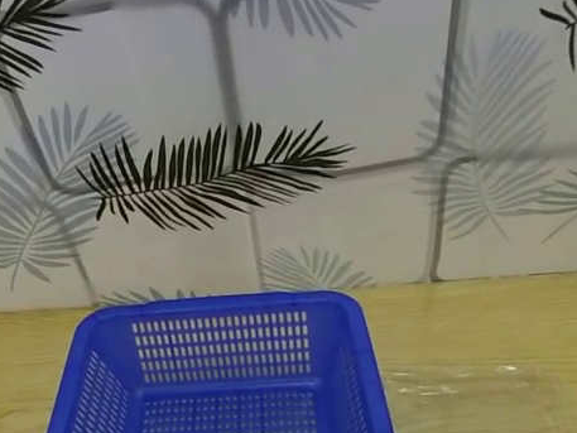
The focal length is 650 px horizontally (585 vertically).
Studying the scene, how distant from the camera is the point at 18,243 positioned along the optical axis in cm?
66.4

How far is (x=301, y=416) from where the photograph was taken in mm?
614

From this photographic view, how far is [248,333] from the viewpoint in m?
0.620

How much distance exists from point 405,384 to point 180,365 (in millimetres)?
222

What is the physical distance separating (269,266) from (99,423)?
0.278 metres

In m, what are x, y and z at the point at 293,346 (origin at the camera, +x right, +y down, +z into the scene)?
(0.005, 0.140, 0.630)

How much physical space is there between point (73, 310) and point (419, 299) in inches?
16.24

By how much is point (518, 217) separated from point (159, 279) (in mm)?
398

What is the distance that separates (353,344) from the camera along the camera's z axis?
0.557 meters

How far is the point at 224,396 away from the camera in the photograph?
634 millimetres

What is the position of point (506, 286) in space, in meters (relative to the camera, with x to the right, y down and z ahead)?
(0.243, 0.088, 0.762)

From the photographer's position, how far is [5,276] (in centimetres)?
70.4

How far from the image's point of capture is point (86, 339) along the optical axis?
580mm

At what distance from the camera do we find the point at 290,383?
645mm

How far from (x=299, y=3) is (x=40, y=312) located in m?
0.505

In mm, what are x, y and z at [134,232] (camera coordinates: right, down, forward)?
(-170, 19, 704)

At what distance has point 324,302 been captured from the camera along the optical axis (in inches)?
23.75

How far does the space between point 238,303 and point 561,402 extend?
31.1 centimetres
